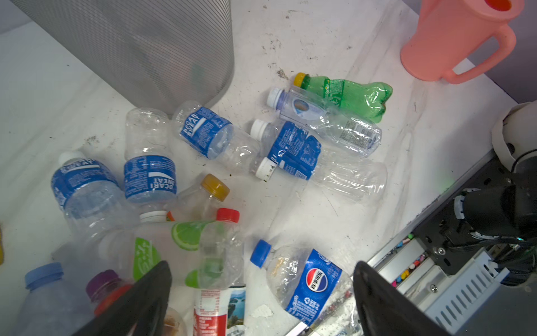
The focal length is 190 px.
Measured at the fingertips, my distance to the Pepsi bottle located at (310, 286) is 0.187 meters.
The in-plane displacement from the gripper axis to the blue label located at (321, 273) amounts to 0.076 meters right and 0.136 meters down.
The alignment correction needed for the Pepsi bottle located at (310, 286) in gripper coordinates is 0.062 meters right and 0.152 meters down.
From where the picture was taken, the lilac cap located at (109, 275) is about 0.240 meters away.
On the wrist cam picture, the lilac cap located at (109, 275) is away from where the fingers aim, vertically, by 0.138 meters down.
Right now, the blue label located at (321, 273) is 0.183 meters from the gripper tips.
